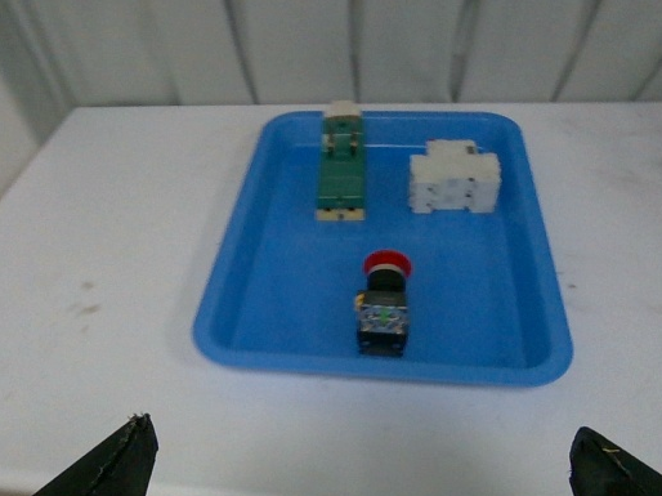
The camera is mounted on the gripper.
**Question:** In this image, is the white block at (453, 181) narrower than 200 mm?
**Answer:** Yes.

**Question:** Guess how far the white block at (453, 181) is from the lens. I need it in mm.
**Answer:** Approximately 465 mm.

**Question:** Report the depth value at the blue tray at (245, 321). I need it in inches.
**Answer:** Approximately 16.5 in.

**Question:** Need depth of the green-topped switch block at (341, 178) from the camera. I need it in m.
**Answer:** Approximately 0.490 m.

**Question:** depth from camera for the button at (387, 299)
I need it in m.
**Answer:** Approximately 0.378 m.

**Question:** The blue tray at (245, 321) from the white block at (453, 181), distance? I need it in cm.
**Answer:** Approximately 22.7 cm.

